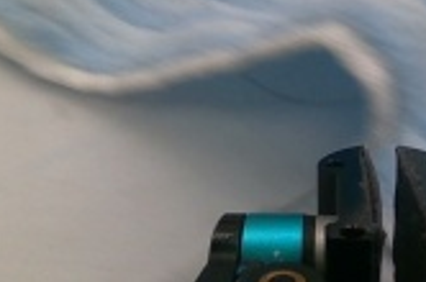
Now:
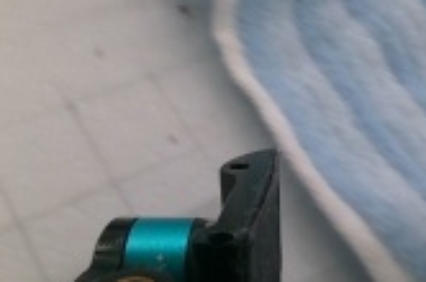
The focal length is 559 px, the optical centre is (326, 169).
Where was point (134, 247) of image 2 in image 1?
on the gripper
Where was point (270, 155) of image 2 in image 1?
on the gripper
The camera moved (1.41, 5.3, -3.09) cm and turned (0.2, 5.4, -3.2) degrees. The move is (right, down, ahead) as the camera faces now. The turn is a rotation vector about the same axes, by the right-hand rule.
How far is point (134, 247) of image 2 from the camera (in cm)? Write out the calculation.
Same point in image 1: it moves with the camera, so can't triangulate
Depth ≈ 7.6 cm
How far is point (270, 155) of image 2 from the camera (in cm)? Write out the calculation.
Same point in image 1: it moves with the camera, so can't triangulate
Depth ≈ 9.4 cm
